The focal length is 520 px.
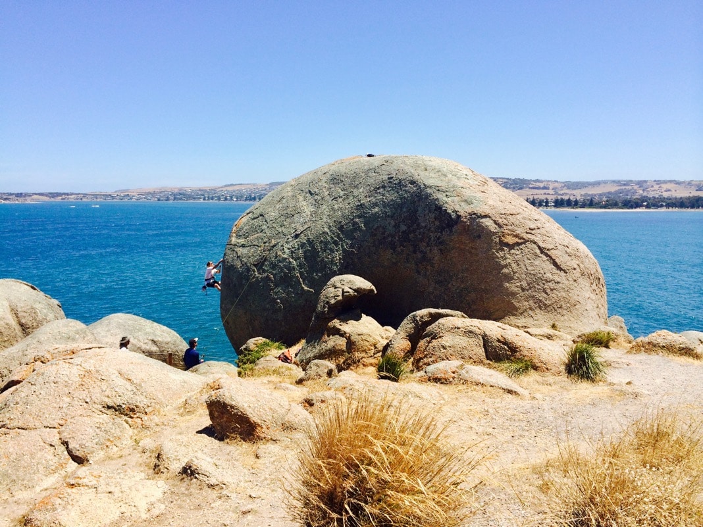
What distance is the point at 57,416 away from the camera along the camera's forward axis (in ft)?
27.9

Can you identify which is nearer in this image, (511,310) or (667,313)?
(511,310)

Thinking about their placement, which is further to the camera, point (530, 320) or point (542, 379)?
point (530, 320)

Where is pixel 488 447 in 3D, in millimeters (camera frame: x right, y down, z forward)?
(2088, 2805, 7930)

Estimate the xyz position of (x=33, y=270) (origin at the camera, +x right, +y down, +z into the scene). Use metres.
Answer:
(-36.34, 0.75, 59.50)

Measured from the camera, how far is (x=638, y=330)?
34.4 meters

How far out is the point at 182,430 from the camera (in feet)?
29.7

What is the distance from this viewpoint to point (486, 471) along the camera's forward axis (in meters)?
7.02

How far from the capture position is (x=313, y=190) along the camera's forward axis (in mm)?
20203

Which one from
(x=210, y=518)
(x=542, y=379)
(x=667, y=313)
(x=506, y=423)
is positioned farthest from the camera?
(x=667, y=313)

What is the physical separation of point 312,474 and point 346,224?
527 inches

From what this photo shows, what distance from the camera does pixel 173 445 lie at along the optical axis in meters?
8.12

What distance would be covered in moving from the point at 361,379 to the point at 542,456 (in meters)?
4.83

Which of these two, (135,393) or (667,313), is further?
(667,313)

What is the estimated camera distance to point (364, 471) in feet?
17.3

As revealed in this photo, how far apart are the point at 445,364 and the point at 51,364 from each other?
8123 mm

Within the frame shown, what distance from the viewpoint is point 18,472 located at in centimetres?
748

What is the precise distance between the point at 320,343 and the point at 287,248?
5.09 m

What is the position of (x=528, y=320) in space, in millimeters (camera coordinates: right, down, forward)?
(5675, 1832, 16672)

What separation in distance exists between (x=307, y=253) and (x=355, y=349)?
528cm

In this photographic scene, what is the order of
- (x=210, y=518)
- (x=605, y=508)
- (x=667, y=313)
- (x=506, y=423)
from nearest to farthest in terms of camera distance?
1. (x=605, y=508)
2. (x=210, y=518)
3. (x=506, y=423)
4. (x=667, y=313)

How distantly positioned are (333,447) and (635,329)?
34.8 meters

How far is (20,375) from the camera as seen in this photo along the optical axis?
10.2m
